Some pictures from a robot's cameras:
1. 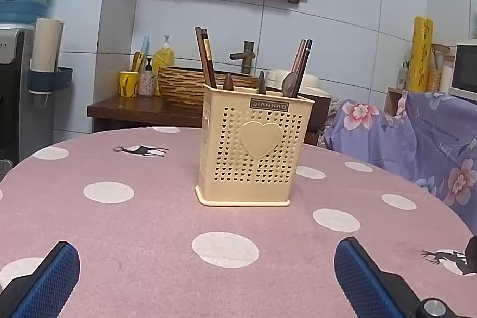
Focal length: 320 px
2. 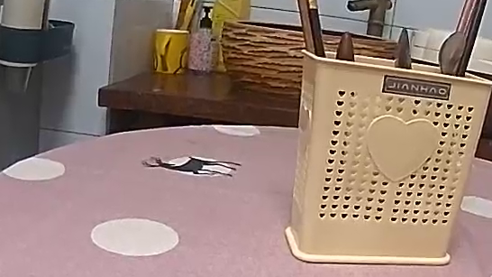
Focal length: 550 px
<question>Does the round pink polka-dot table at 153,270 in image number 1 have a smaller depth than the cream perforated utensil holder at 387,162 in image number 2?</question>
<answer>Yes.</answer>
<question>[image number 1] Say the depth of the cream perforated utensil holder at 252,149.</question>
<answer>About 16.1 in.</answer>
